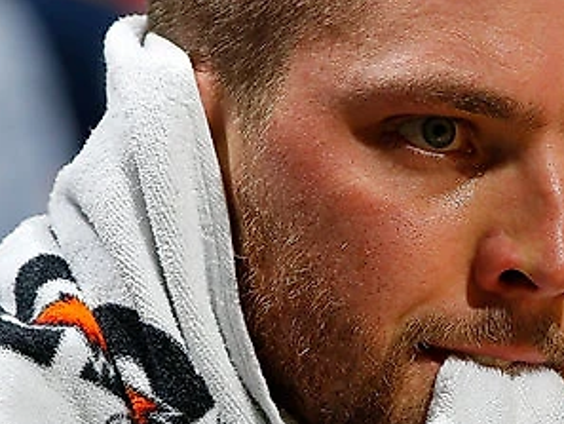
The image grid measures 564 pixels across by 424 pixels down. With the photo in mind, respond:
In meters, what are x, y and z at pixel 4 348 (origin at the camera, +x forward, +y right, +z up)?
(2.97, -0.19, -0.09)

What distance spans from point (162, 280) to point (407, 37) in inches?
9.3

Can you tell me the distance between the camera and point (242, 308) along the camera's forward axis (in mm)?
3089

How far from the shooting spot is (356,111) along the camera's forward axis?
302 centimetres

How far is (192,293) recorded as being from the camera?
302cm

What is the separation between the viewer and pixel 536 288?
9.91 feet

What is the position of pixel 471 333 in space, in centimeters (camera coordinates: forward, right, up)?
(302, 13, -8)

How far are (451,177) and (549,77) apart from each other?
97mm

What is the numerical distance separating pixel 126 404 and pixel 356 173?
8.7 inches

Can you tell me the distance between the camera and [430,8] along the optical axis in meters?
3.03

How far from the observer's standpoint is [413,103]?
300 centimetres

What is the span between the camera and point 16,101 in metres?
9.53

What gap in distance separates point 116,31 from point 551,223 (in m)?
0.44

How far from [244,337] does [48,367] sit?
0.15 m

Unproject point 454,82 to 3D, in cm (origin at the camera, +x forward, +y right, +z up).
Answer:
(300, 12, 9)

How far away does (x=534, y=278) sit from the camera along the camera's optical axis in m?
3.01

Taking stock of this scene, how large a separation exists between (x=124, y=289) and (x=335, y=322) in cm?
15

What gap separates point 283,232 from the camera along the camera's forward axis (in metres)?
3.05
